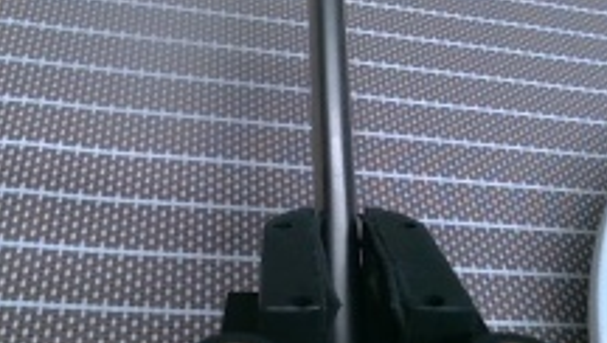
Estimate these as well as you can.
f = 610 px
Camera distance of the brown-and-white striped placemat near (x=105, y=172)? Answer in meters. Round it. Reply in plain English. The camera is separated from the brown-and-white striped placemat near (x=105, y=172) by 0.13 meters.
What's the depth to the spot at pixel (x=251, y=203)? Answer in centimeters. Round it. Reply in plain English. From the lens, the spot at pixel (x=251, y=203) is about 14 centimeters away.
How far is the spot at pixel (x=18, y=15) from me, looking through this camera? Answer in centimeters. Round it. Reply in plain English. The camera sees the spot at pixel (x=18, y=15) at a depth of 16 centimeters.
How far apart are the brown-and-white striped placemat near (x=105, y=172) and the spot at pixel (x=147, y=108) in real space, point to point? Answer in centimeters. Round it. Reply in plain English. The distance of the brown-and-white striped placemat near (x=105, y=172) from the spot at pixel (x=147, y=108) is about 2 centimeters.
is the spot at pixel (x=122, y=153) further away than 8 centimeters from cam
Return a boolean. true
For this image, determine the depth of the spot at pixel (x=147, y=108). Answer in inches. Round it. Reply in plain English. From where the picture was taken, the spot at pixel (x=147, y=108) is about 6 inches away.
